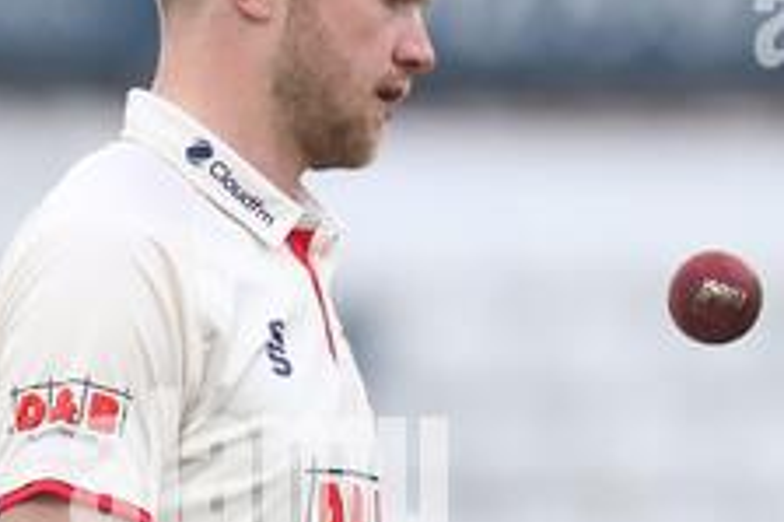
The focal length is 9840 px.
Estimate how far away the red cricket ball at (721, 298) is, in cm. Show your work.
Edge pixels: (667, 298), (764, 298)
True span ≈ 12.6 cm
Span in pixels = 764 - 667 = 97 px
Distance = focal length * true span / span in pixels = 9840 * 12.6 / 97 = 1278.2 cm
